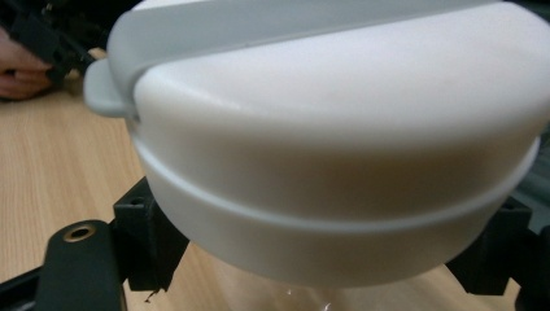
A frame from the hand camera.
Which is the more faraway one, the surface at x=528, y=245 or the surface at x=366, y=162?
the surface at x=528, y=245

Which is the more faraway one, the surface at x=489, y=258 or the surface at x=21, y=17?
the surface at x=21, y=17

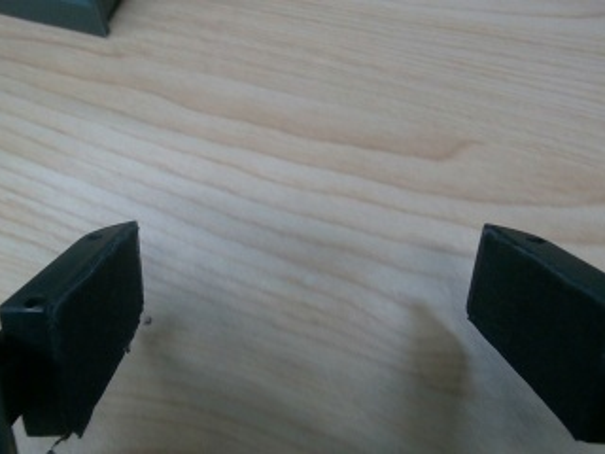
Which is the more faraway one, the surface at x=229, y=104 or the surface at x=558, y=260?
the surface at x=229, y=104

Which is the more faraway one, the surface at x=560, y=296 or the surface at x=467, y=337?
the surface at x=467, y=337

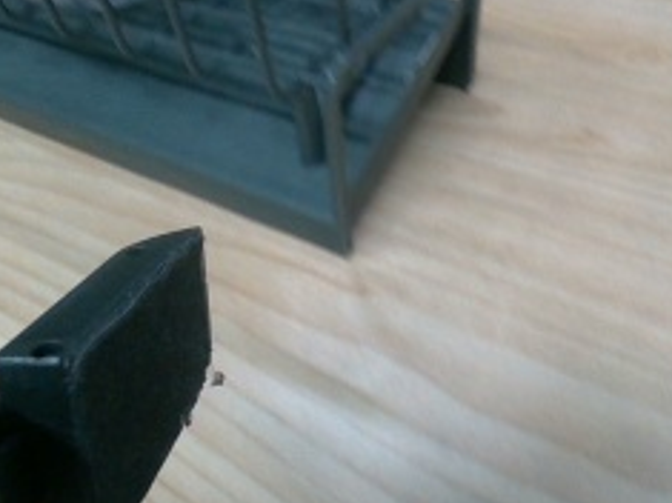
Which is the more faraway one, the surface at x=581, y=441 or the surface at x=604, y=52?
the surface at x=604, y=52

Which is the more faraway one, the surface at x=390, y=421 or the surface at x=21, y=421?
the surface at x=390, y=421

